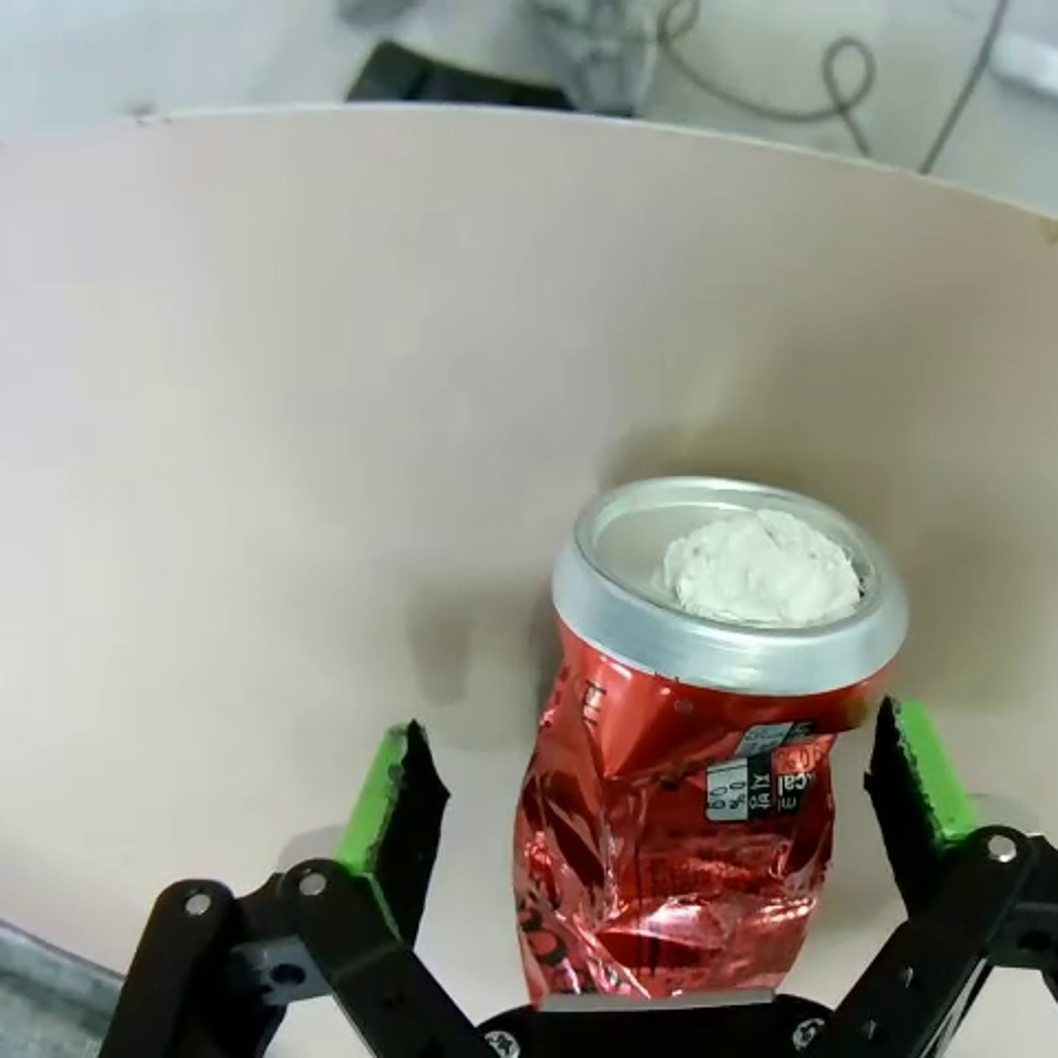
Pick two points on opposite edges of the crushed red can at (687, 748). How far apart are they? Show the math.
True span: about 4.3 cm
Endpoints: (541, 725), (826, 770)
Span in pixels = sqrt((826 - 541)^2 + (770 - 725)^2) = 289 px
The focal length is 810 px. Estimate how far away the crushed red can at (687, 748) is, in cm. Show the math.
Distance from the camera = focal length * true span / span in pixels = 810 * 4.3 / 289 = 12.1 cm
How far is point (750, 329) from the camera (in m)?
0.119
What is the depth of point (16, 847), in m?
0.217
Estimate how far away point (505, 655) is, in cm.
15.2
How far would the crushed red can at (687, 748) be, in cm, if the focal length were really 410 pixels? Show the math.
Distance from the camera = focal length * true span / span in pixels = 410 * 4.3 / 289 = 6.1 cm
